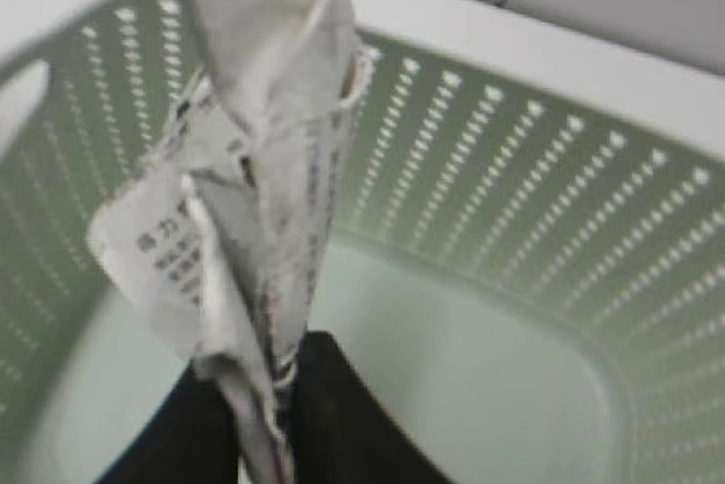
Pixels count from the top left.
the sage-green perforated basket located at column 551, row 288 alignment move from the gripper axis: 9.2 cm to the right, 4.6 cm down
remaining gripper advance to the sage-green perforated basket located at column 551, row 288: 11.9 cm
